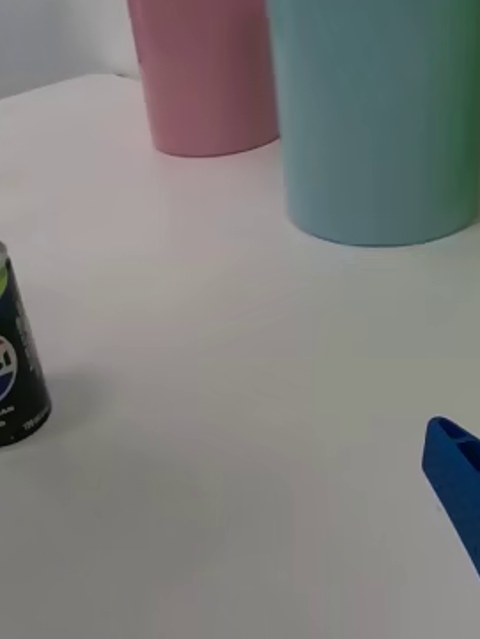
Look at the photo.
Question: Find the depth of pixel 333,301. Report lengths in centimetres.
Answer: 46.4

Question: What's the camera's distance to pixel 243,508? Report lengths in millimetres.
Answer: 327

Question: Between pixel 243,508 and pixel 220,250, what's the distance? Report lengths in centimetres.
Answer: 25.5

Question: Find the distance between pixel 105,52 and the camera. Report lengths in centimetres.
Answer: 109.0

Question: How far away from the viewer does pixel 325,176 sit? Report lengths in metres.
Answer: 0.506

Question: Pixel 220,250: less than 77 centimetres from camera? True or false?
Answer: True.

